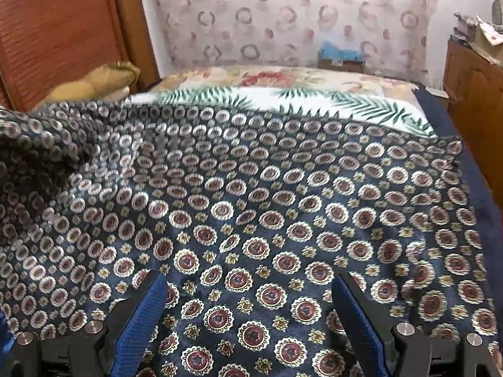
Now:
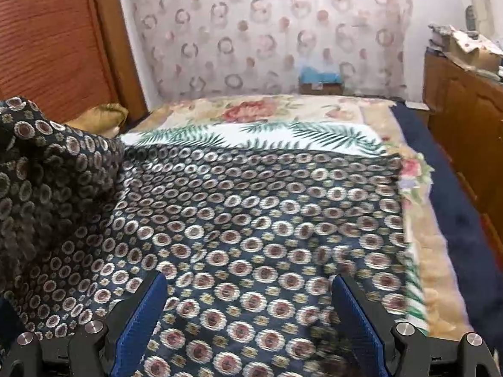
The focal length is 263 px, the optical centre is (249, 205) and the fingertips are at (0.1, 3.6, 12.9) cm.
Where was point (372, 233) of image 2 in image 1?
[445, 228]
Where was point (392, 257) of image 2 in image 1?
[470, 261]
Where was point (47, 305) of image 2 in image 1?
[34, 297]
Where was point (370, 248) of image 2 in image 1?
[446, 247]
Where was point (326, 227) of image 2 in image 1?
[392, 215]
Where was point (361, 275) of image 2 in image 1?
[441, 282]
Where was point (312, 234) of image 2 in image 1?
[375, 224]
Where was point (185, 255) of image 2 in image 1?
[211, 241]
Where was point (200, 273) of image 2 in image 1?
[234, 268]
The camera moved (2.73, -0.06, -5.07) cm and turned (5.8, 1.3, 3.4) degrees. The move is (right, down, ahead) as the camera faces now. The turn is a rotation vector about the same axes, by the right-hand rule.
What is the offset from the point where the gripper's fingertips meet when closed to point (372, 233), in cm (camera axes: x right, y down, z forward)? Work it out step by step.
In image 1: (445, 228)
Lens distortion: too large to triangulate
Estimated depth ≈ 18.0 cm
Right of the camera ≈ 9.2 cm
Down from the camera ≈ 2.1 cm
Offset = (right, down, depth) - fingertips = (9.2, 2.1, 18.0) - (0.1, 3.6, 12.9) = (9.1, -1.5, 5.1) cm
If I closed now, would that point be between the fingertips? no
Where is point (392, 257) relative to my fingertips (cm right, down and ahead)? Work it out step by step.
In image 1: (470, 261)
Lens distortion: too large to triangulate
Estimated depth ≈ 15.7 cm
Right of the camera ≈ 9.8 cm
Down from the camera ≈ 3.6 cm
Offset = (right, down, depth) - fingertips = (9.8, 3.6, 15.7) - (0.1, 3.6, 12.9) = (9.7, 0.0, 2.8) cm
If I closed now, would that point be between the fingertips? no
